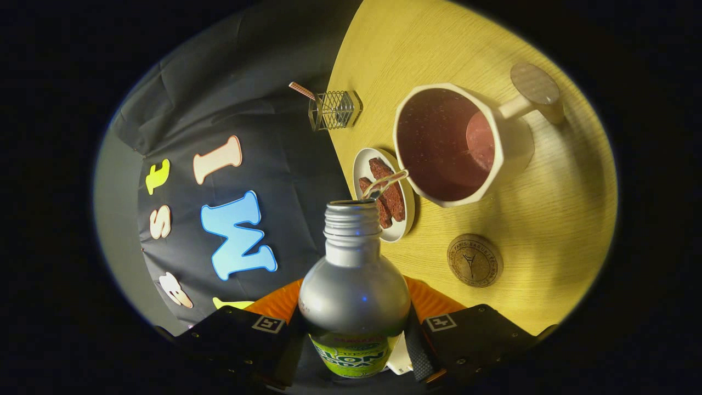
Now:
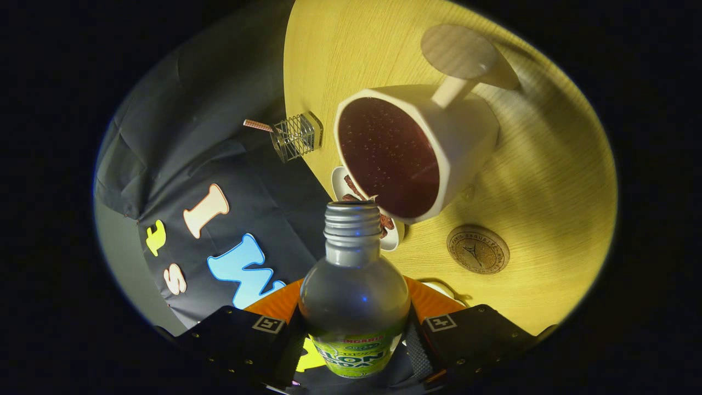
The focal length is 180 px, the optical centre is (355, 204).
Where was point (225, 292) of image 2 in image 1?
[207, 245]
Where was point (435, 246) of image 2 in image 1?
[435, 248]
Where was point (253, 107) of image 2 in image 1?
[296, 74]
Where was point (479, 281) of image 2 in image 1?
[464, 293]
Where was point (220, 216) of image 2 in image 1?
[230, 168]
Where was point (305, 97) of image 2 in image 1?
[354, 78]
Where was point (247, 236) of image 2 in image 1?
[249, 193]
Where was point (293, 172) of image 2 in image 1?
[315, 144]
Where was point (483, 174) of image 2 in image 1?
[503, 191]
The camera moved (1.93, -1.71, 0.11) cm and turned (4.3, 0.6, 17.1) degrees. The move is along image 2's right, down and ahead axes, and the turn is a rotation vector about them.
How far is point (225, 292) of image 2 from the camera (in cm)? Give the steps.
Match in image 1: (207, 245)
Lens distortion: too large to triangulate
Depth by eye ~ 47.8 cm
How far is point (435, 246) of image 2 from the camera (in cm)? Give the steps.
Match in image 1: (435, 248)
Lens distortion: too large to triangulate
Depth by eye ~ 26.3 cm
